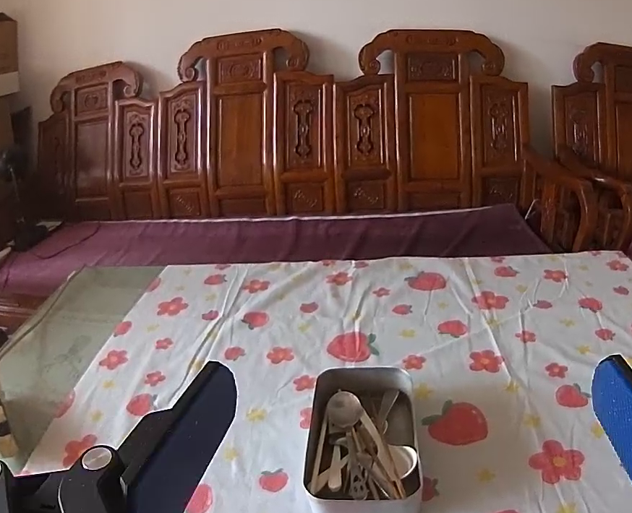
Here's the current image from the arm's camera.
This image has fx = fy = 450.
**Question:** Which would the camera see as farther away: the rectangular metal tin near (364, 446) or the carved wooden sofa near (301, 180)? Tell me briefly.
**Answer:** the carved wooden sofa

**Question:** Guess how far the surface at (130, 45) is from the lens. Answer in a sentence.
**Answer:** I'd say 161 centimeters.

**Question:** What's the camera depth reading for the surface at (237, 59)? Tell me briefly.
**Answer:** About 153 centimeters.

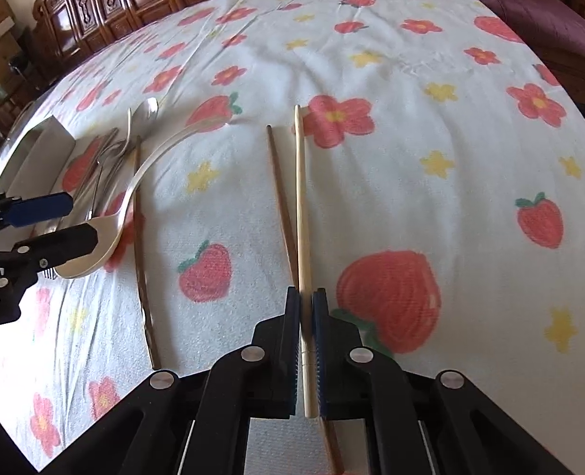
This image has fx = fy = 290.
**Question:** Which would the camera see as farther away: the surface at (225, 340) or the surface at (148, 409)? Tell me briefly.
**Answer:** the surface at (225, 340)

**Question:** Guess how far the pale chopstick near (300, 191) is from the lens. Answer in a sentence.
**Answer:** I'd say 16 centimeters.

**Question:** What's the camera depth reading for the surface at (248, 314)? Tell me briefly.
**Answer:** About 14 centimeters.

